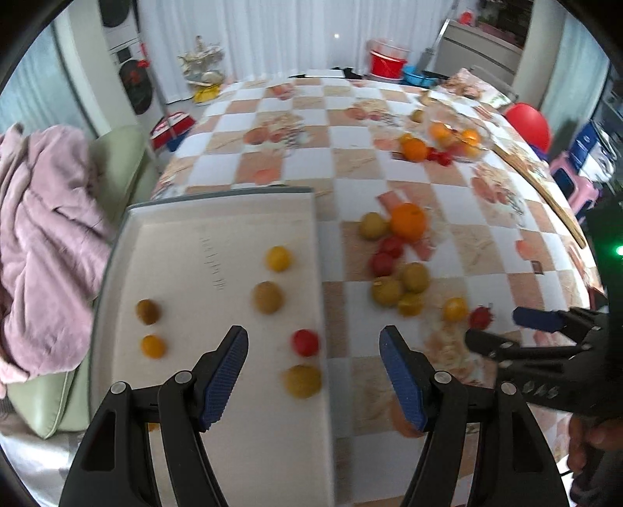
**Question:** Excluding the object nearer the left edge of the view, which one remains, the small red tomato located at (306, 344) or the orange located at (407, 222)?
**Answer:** the orange

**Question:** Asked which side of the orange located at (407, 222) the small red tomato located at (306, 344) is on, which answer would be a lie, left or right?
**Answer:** right

